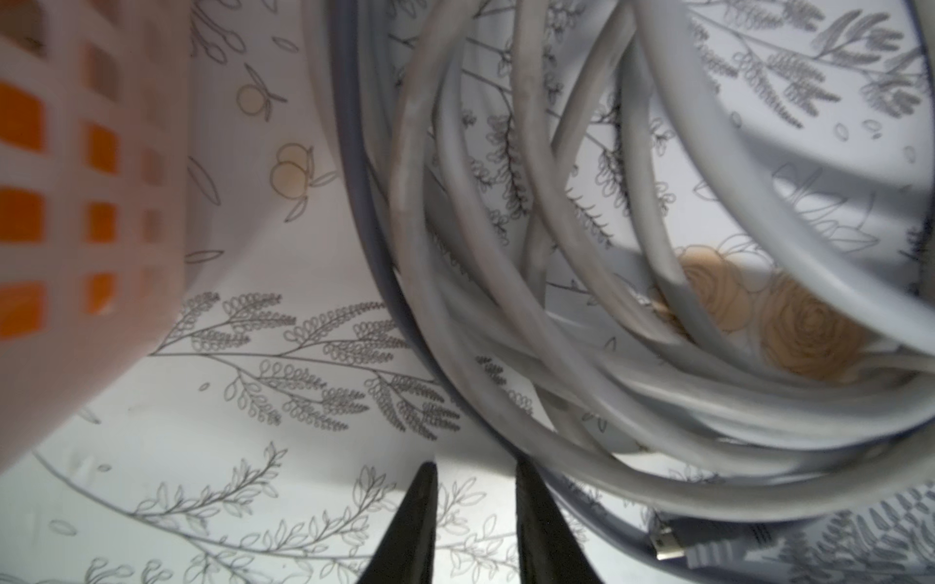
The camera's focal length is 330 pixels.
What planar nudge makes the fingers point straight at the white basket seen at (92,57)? Translate 66 millimetres to the left and 96 millimetres up.
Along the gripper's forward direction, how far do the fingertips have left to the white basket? That'd be 5 millimetres.
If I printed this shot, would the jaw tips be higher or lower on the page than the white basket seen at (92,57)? The jaw tips are lower in the shot.
